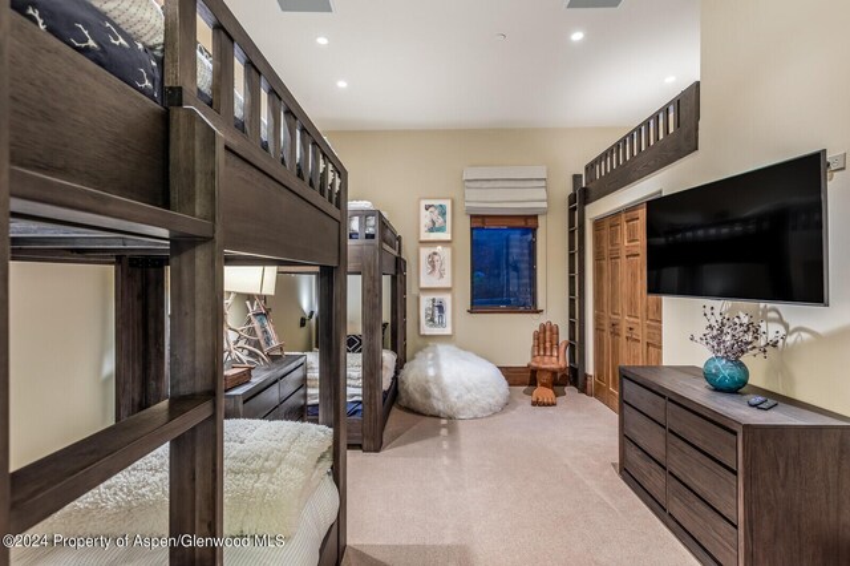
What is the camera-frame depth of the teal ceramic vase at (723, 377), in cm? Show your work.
Edge pixels: (702, 374), (749, 374)
Physical size across the view ≈ 22.5 cm
Size in the image = 749 - 702 = 47 px
Focal length ≈ 410 px
Depth = focal length * physical size / size in the image = 410 * 22.5 / 47 = 196.3 cm
